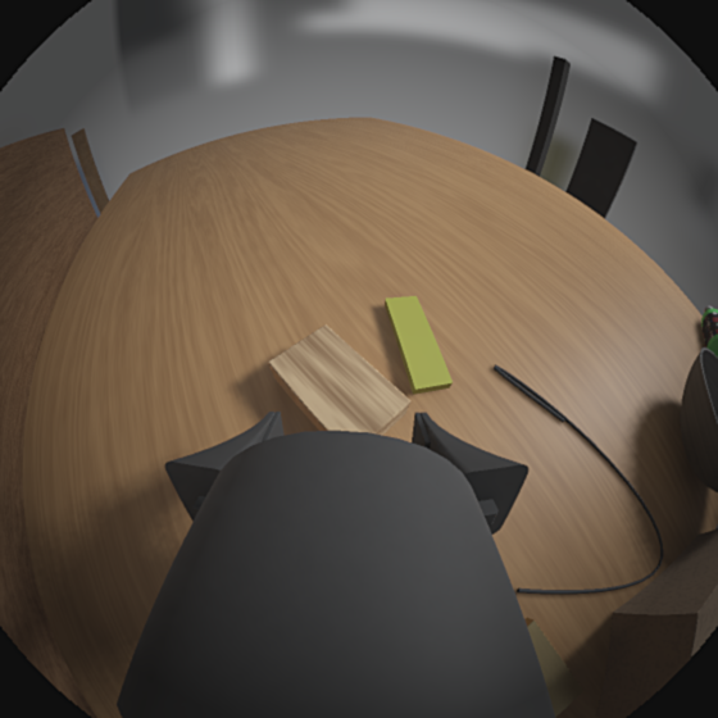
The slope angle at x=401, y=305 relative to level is 0 deg.
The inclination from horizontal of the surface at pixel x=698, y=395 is 72 deg.
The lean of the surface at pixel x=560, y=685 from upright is 90 deg.
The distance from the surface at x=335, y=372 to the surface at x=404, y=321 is 7 cm.
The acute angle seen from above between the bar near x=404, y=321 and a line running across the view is 80 deg.
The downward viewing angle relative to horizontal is 55 deg.
